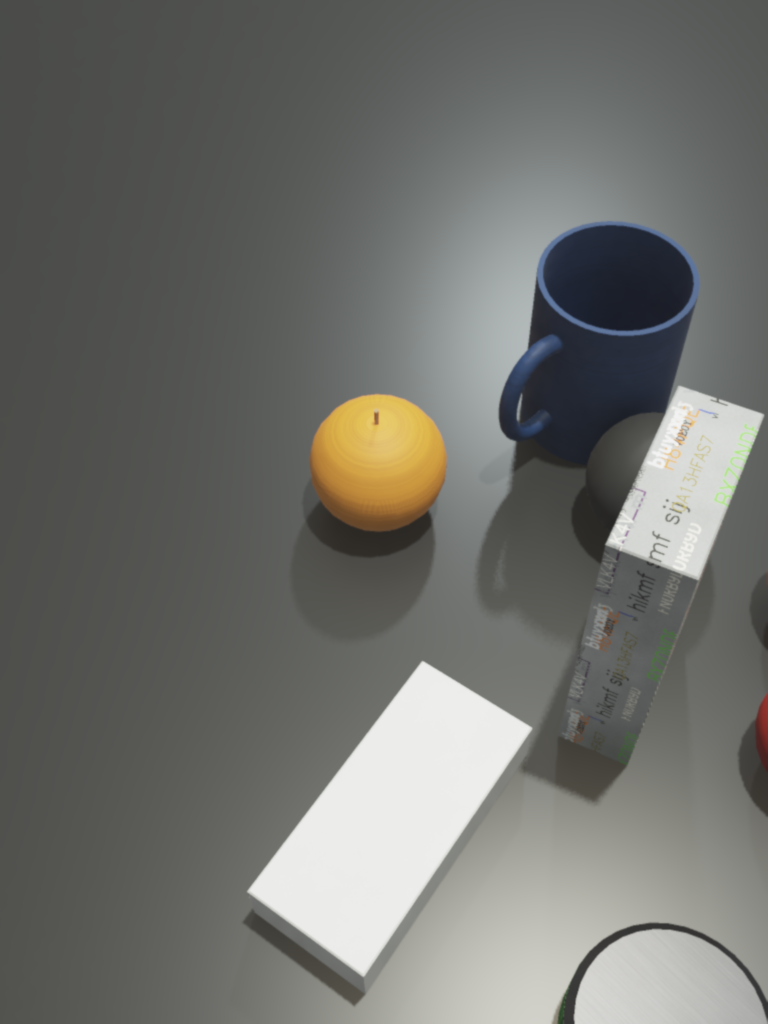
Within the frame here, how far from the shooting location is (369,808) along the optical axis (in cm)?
53.3

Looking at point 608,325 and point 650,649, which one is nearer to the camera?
point 650,649

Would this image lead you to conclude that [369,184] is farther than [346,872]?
Yes

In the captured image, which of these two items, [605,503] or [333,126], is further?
[333,126]

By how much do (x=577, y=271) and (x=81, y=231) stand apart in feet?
1.125

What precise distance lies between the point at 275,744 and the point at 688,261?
32.5cm

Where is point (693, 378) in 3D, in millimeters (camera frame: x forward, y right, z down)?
(716, 186, -80)

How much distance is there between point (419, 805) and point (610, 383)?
24.0cm

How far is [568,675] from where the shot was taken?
0.605 m

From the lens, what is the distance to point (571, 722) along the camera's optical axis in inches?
22.37

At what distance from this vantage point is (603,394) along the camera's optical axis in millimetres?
629

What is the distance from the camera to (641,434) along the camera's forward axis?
604 millimetres

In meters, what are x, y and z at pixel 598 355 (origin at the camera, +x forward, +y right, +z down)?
(0.606, 0.109, -0.079)

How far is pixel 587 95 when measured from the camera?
0.872 m

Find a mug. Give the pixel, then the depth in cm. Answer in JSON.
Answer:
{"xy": [592, 359], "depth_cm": 61.0}

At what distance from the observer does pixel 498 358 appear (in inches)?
28.65

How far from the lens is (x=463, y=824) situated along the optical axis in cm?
52.9

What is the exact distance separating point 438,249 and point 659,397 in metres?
0.209
